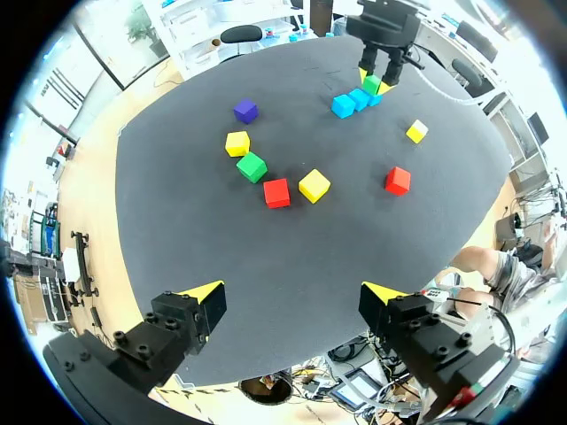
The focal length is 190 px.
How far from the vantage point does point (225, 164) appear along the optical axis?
286 millimetres

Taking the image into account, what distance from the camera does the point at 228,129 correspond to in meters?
0.303

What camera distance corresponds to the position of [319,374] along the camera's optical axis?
31.60 inches

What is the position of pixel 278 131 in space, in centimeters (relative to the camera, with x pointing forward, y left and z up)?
(29.6, 2.3, 14.6)

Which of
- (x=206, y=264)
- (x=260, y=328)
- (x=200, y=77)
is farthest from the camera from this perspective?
(x=200, y=77)

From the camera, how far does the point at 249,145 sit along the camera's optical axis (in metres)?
0.291

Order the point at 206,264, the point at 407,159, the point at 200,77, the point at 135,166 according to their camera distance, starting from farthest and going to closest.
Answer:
the point at 200,77, the point at 135,166, the point at 407,159, the point at 206,264

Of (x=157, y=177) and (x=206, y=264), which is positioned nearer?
(x=206, y=264)

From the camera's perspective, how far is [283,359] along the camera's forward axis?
21.8cm

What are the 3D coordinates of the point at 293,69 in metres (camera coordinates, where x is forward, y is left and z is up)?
(0.339, -0.004, 0.347)

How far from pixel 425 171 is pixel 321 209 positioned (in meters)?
0.219

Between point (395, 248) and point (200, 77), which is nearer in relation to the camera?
point (395, 248)

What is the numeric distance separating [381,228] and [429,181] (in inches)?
5.72

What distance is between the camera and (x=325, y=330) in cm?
22.6

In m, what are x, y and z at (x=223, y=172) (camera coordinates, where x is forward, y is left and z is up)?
(0.283, 0.111, 0.072)

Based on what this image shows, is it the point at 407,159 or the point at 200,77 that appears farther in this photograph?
the point at 200,77

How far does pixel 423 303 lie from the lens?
6.3cm

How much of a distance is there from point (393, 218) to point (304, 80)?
33.6 cm

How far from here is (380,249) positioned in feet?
0.814

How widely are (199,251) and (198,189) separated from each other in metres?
0.103

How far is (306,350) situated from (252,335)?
0.082 m

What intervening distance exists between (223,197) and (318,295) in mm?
200

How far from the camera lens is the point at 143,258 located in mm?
255
